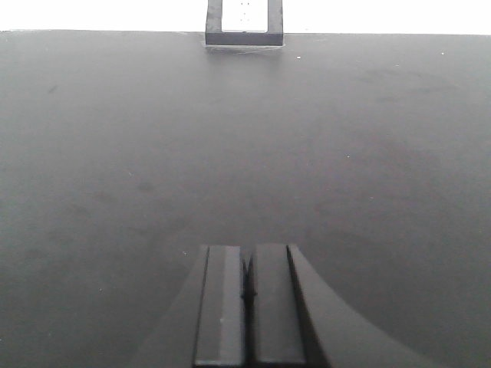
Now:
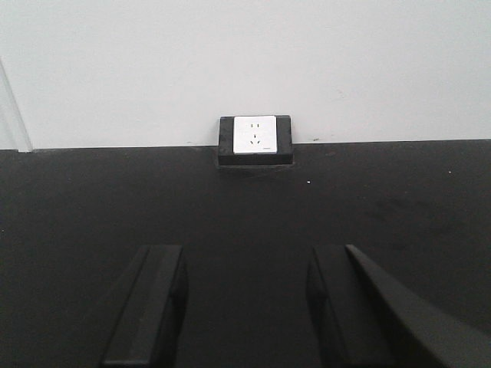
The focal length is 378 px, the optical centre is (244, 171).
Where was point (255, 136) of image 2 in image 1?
[244, 13]
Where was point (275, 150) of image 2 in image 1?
[265, 29]
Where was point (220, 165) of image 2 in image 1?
[207, 43]
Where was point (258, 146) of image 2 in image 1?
[248, 24]
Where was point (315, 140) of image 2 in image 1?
[307, 30]
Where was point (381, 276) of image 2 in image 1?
on the gripper
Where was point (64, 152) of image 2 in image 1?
[41, 31]
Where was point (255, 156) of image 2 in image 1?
[244, 34]
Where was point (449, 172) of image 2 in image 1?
[442, 53]
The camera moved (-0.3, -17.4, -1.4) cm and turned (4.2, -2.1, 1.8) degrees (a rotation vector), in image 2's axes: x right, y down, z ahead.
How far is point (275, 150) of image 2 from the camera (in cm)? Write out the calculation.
Match in image 1: (265, 29)
Lens distortion: small
With the camera's turn undone = (265, 29) rotated by (-4.2, 2.1, -1.8) degrees = (274, 59)
Shift in y = 59 - 150 = -91 px
Pixels from centre = 59 - 171 = -112 px
Depth = (focal length * move down - pixels from centre * move ahead) / shift = (378 * (-17.4) - (-112) * (-1.4)) / (-91) = (-6577.2 - 156.8) / (-91) = -6734 / (-91) = 74.0 cm
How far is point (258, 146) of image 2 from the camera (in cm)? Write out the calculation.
Match in image 1: (248, 24)
Lens distortion: small
With the camera's turn undone = (248, 24) rotated by (-4.2, 2.1, -1.8) degrees = (258, 55)
Shift in y = 55 - 146 = -91 px
Pixels from centre = 55 - 171 = -116 px
Depth = (focal length * move down - pixels from centre * move ahead) / shift = (378 * (-17.4) - (-116) * (-1.4)) / (-91) = (-6577.2 - 162.4) / (-91) = -6739.6 / (-91) = 74.1 cm
